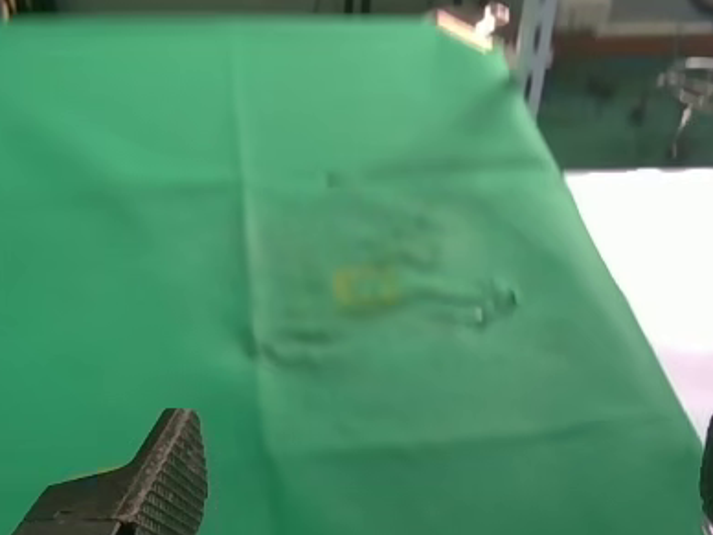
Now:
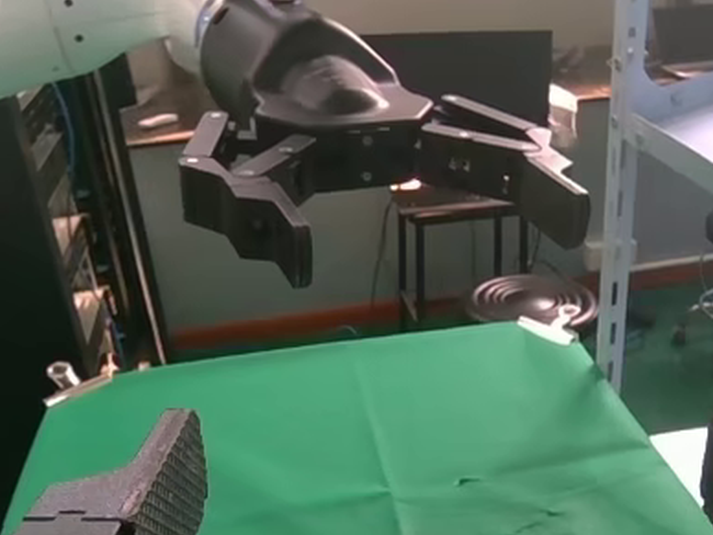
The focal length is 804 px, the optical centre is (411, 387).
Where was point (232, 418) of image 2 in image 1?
[79, 86]
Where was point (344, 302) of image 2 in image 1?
hidden
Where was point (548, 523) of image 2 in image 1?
[415, 231]
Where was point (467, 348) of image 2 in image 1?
[368, 41]
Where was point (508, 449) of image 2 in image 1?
[389, 152]
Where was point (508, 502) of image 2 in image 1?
[375, 206]
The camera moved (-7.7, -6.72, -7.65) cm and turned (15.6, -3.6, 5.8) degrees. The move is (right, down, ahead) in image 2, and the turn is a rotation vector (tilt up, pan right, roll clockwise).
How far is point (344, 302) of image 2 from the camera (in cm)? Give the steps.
Same point in image 1: hidden, so can't triangulate
Depth ≈ 270.2 cm
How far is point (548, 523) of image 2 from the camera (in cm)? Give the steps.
Same point in image 1: (415, 231)
Lens distortion: small
Without the rotation = (415, 231) rotated by (-15.6, 3.6, -5.8) degrees = (461, 449)
Disparity in x = 461 − 548 = -87 px
Pixels from centre = 461 − 411 = 50 px
Depth = (focal length × move right − pixels from centre × move ahead) / disparity = (804 × (-7.7) − 50 × (-7.65)) / (-87) = (-6190.8 − (-382.5)) / (-87) = -5808.3 / (-87) = 66.8 cm
